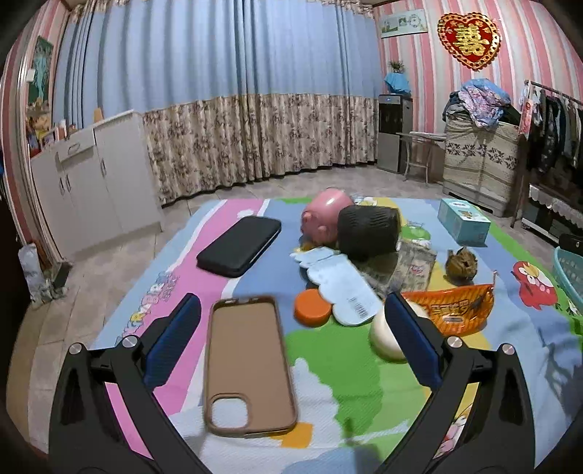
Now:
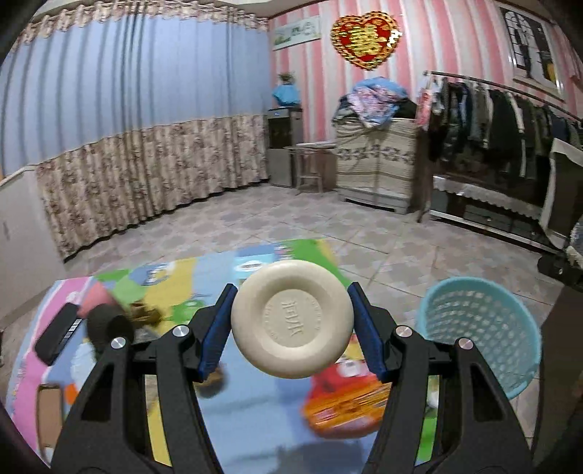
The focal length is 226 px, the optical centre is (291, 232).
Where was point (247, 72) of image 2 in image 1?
[358, 55]
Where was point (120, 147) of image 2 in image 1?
[235, 108]
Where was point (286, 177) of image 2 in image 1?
[395, 162]
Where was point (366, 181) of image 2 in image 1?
[471, 178]
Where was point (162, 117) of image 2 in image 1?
[279, 86]
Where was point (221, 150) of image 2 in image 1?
[333, 126]
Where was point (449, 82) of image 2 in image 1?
[546, 95]
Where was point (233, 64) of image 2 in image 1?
[345, 46]
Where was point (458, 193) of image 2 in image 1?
[548, 206]
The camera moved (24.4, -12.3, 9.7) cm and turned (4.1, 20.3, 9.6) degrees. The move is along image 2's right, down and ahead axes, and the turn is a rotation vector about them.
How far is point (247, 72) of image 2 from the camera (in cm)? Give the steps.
Match in image 1: (358, 55)
Lens distortion: too large to triangulate
Depth by eye ≈ 234.6 cm
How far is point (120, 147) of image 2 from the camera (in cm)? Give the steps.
Match in image 1: (235, 108)
Lens distortion: too large to triangulate
Depth by eye ≈ 155.2 cm
